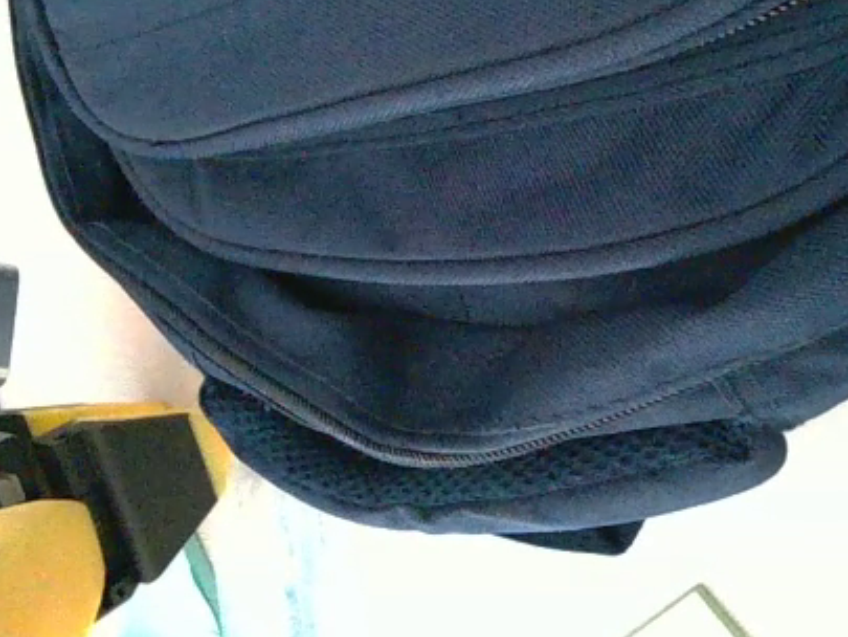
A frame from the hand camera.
Going 40 mm along the direction the fingers point: short of the bag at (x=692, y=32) still? Return a boolean.
true
Q: lateral offset of the bag from the end effector's fingertips. A rough figure will do.
Close to 29 mm right.
